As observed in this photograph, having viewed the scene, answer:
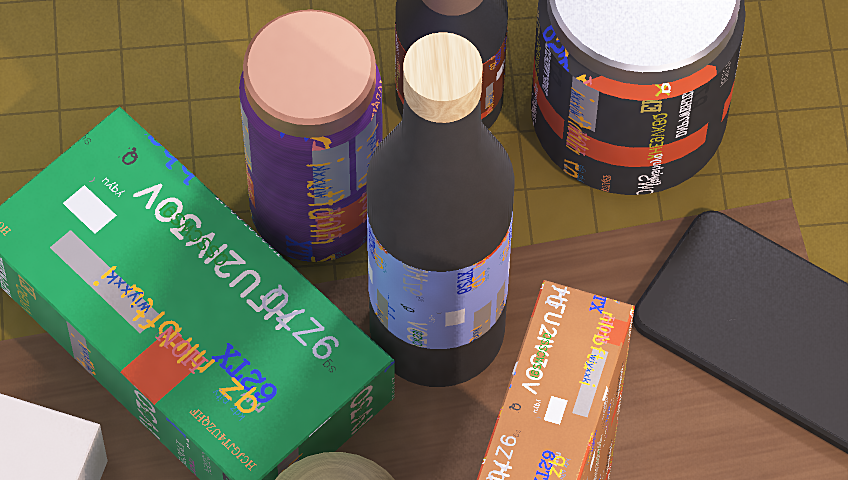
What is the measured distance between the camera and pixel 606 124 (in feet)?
4.662

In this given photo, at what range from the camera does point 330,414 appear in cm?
138.7

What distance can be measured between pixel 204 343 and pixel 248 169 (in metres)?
0.080

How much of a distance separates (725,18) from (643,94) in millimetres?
47

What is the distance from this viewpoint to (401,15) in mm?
1429

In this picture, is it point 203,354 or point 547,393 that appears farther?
point 203,354

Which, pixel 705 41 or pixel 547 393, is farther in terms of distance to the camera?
pixel 705 41

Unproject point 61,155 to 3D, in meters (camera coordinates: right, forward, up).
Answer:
(-0.159, 1.442, 0.037)

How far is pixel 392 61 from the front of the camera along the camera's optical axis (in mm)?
1512

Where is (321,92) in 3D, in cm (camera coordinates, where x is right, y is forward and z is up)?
(-4.2, 135.5, 6.1)

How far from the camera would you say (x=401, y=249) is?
1.327 m

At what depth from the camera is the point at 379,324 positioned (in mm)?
1413

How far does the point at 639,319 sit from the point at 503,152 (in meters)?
0.154

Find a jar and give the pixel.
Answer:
[310, 133]

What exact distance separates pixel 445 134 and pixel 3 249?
25.2 cm

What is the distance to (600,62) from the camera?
1.385 metres

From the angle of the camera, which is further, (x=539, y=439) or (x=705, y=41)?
(x=705, y=41)

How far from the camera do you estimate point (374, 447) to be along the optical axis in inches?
56.10
